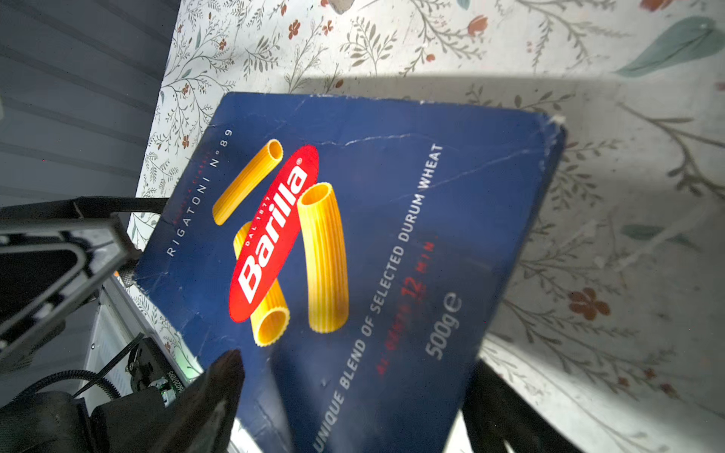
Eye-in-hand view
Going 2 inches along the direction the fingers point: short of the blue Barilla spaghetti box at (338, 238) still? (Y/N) N.
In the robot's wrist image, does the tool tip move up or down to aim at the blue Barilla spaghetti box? Up.
